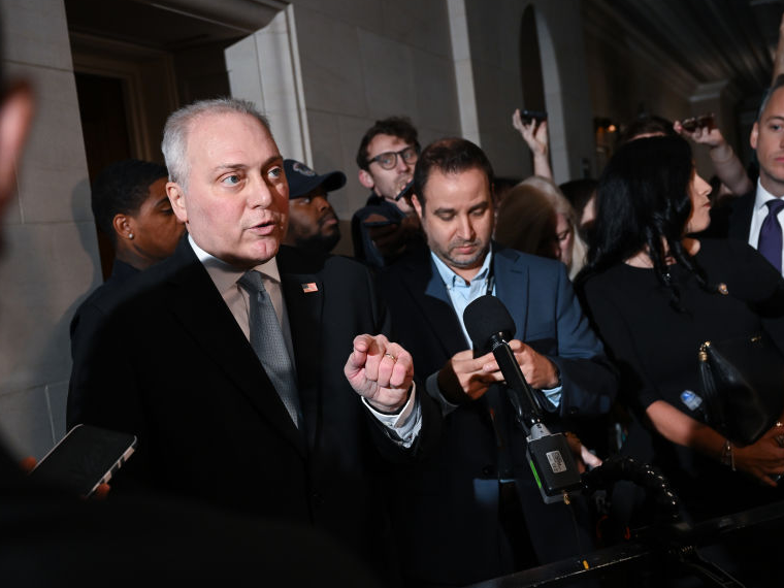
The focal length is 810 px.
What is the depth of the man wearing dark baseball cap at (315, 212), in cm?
331.2
